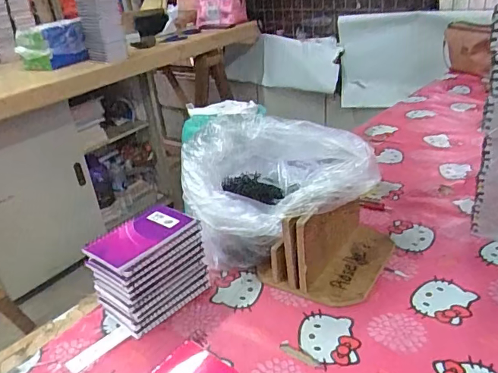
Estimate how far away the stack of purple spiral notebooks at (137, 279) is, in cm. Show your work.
Edge pixels: (98, 299), (201, 240)
Physical size: about 16.7 cm
Apparent size = sqrt((201 - 98)^2 + (299 - 240)^2) = 119 px
Focal length: about 450 px
Distance = focal length * physical size / apparent size = 450 * 16.7 / 119 = 63.2 cm
